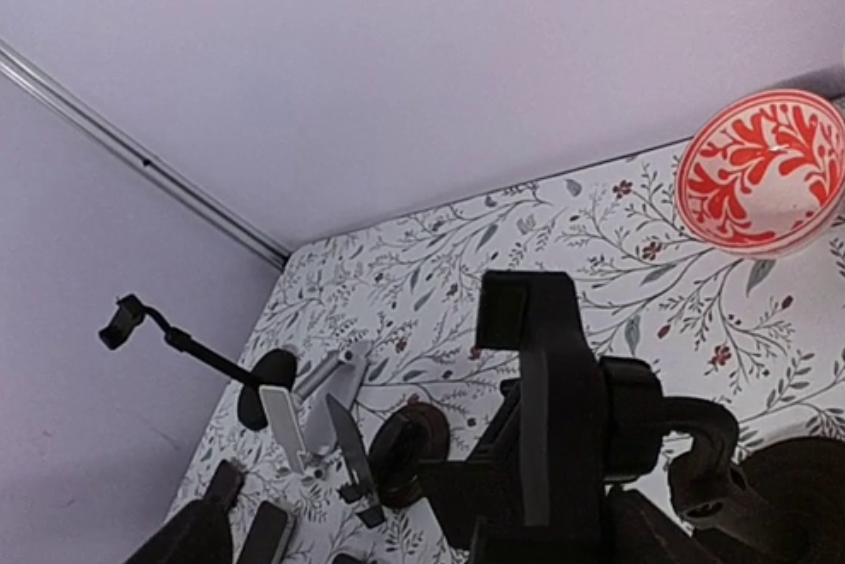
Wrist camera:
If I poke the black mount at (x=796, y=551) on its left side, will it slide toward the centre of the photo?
No

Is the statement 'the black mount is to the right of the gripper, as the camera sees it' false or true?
True

